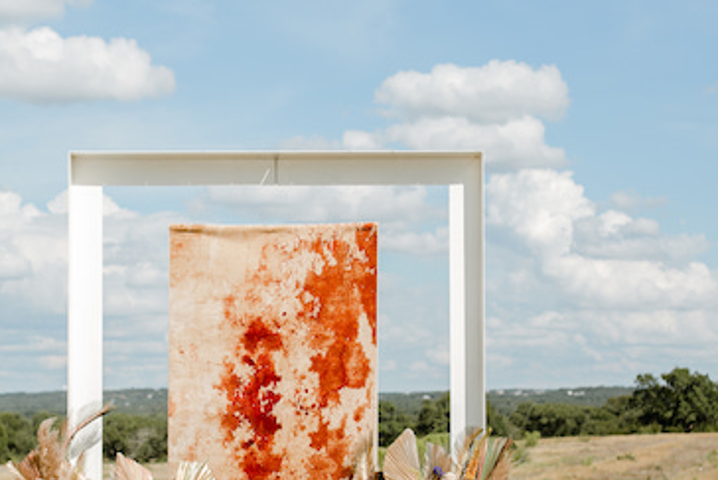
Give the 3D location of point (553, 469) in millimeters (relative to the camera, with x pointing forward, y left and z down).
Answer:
(26029, -4329, 5111)

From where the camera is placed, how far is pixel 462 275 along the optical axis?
10991 mm

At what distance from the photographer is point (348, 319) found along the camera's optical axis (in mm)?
10634

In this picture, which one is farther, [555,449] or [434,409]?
[555,449]

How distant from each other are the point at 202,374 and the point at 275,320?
82cm

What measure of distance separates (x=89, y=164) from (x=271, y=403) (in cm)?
280

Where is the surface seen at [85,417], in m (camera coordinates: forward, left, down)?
(10.29, 2.46, 1.60)

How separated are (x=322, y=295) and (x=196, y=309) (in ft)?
3.81

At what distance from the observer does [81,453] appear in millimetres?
10274

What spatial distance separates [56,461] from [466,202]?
177 inches

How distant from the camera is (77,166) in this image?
10.8 m

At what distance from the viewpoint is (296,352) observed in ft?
34.6

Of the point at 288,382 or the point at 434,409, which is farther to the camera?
the point at 434,409

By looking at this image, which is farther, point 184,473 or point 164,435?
point 164,435

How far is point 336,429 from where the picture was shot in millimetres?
10514

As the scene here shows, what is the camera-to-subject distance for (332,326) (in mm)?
10604

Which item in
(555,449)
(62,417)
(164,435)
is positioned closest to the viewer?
(62,417)

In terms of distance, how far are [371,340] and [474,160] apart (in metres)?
2.02

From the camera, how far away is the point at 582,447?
3091cm

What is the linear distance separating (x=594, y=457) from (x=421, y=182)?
18456mm

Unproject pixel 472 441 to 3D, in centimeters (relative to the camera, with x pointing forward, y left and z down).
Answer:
(1049, -102, 182)

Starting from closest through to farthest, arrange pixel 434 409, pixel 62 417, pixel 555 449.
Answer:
pixel 62 417
pixel 434 409
pixel 555 449

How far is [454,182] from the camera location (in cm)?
1120
